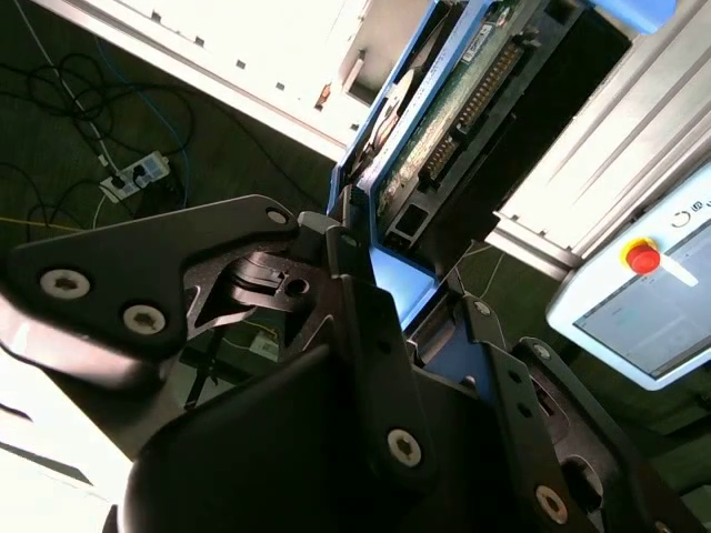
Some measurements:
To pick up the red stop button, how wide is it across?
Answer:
~3.0 centimeters
